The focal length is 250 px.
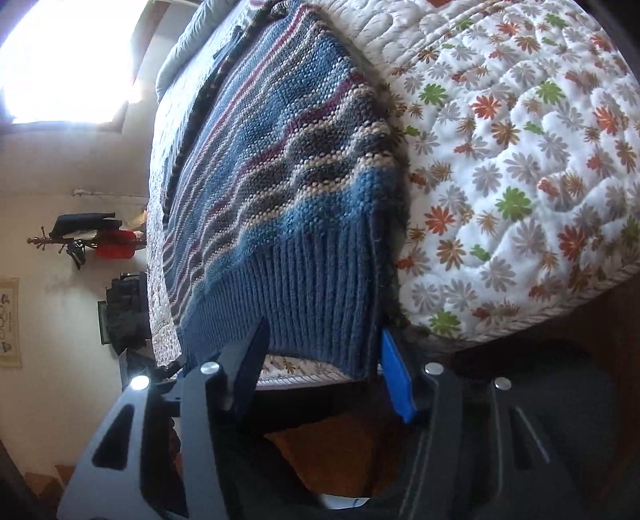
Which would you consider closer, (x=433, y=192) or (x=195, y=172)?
(x=433, y=192)

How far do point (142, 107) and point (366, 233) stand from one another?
2494 millimetres

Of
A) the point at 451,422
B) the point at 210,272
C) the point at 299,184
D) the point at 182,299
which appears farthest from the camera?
the point at 182,299

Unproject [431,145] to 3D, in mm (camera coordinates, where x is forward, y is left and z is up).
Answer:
(96, -50, 54)

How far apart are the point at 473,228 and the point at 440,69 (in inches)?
3.23

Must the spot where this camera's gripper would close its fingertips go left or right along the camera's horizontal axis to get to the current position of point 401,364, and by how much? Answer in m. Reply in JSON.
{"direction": "right", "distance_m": 0.026}

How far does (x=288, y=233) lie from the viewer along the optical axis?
14.8 centimetres

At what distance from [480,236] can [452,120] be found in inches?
2.15

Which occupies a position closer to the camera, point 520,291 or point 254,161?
point 520,291

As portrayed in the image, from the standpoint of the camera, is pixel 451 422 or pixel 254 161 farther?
pixel 254 161

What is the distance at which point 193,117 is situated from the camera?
284 mm

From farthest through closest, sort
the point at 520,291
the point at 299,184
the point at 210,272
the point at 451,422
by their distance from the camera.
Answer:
the point at 210,272 > the point at 299,184 > the point at 520,291 > the point at 451,422

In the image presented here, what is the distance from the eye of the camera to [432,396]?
0.062 meters

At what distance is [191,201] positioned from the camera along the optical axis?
11.47 inches

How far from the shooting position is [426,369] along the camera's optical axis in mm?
72

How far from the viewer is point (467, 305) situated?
88 mm

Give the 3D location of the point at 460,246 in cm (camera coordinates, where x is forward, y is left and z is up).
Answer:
(9.0, -5.7, 0.7)

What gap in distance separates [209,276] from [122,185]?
2921 mm

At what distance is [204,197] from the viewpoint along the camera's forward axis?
0.822 feet

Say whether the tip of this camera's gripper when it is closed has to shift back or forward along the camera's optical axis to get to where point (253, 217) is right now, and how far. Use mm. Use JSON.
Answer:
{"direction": "forward", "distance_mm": 42}

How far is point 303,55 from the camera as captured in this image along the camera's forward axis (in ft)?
0.418

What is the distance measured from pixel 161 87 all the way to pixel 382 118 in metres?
1.653

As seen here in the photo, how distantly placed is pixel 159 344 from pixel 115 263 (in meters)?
1.879

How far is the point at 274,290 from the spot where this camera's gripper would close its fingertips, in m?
0.051

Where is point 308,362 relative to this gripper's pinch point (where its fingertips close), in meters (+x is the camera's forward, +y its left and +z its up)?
(0.033, 0.011, -0.034)

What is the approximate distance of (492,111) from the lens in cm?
7.2

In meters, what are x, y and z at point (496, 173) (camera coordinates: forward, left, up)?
(0.077, -0.070, 0.036)
